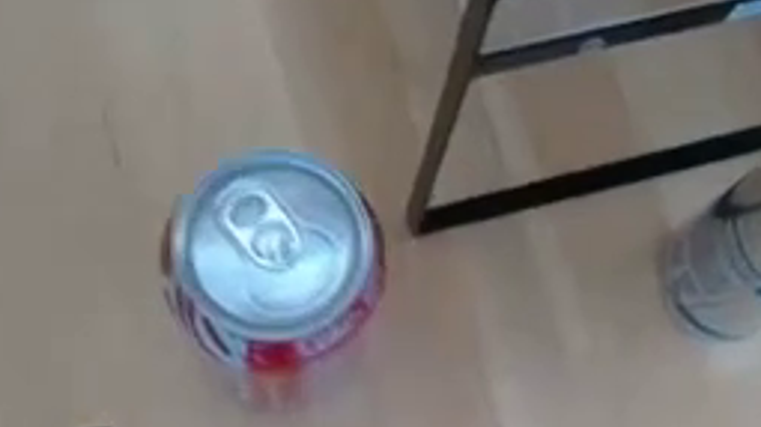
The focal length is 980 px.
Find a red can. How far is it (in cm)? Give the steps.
Position in the image: (276, 264)
Edges: (191, 333), (355, 189)
Apparent span = √((355 - 191)² + (333 - 189)²) = 218 px
True span ≈ 6.0 cm
Distance = focal length × true span / apparent span = 980 × 6.0 / 218 = 27.0 cm
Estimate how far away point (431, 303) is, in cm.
39.3
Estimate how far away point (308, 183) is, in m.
0.271
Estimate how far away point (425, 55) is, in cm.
41.6
